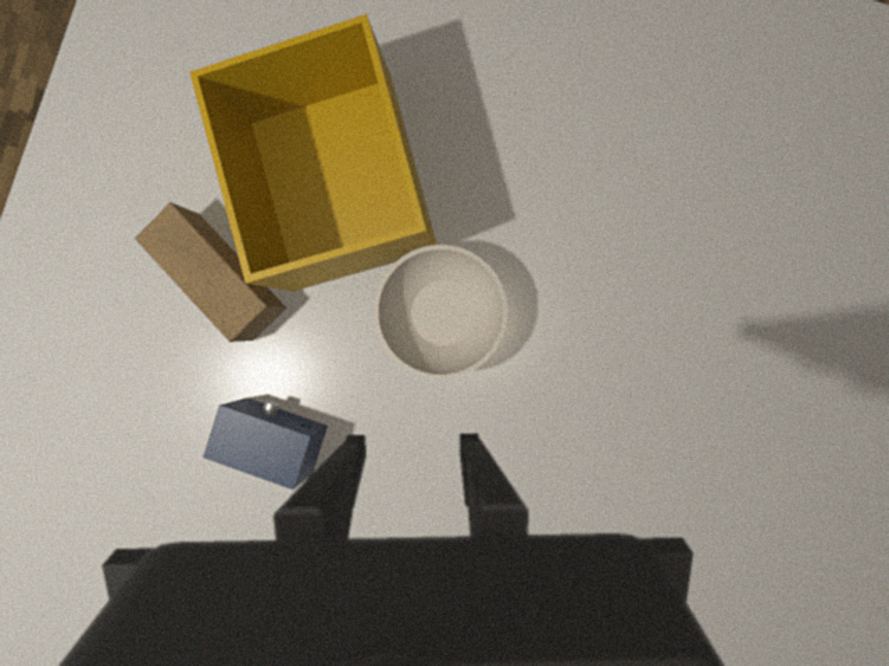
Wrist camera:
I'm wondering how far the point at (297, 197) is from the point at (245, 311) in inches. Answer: 3.8
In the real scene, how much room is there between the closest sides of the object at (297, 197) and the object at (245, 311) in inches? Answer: 0.5
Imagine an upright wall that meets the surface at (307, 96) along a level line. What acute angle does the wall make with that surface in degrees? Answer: 0
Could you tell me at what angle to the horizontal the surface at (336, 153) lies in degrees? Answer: 0
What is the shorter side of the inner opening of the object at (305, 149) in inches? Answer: 4.2
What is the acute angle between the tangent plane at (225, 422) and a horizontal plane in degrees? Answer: 0
